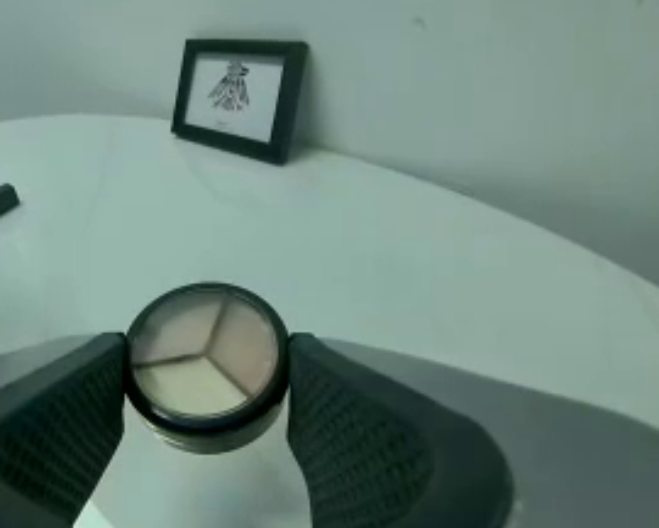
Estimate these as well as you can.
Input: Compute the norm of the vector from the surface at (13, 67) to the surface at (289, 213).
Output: 880 millimetres or so.
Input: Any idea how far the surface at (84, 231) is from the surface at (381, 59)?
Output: I'd say 282 millimetres.
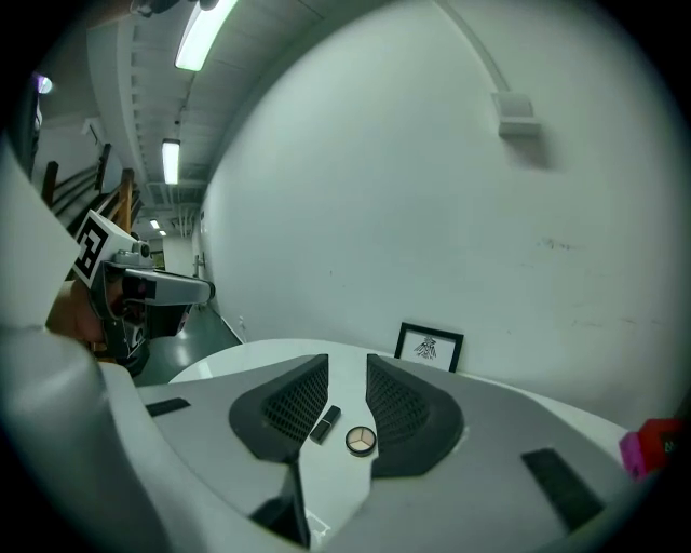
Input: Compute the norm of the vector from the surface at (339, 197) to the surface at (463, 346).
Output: 529 millimetres or so.
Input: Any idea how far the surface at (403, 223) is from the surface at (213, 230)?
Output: I'd say 2299 millimetres.
